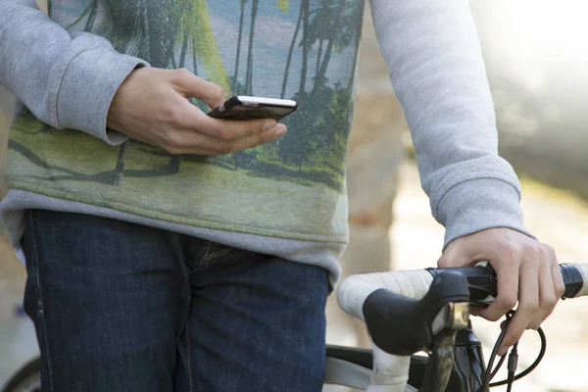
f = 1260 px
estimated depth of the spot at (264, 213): 145.0 centimetres
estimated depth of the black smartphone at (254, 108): 129.2 centimetres
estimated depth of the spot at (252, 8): 145.6 centimetres
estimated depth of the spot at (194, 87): 133.7 centimetres
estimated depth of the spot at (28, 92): 138.1 centimetres
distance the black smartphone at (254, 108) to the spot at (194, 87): 8.3 centimetres
